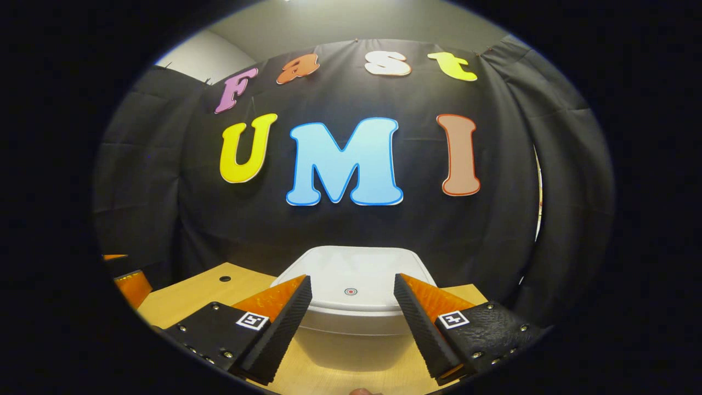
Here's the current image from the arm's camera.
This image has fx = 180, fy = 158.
The additional distance from the camera to the surface at x=304, y=92, beyond the surface at x=498, y=161, is 89 mm.
The additional distance from the camera to the surface at x=395, y=88, beyond the surface at x=295, y=300, is 360 mm.
By my estimate, the surface at x=406, y=125 is 454 mm from the camera.
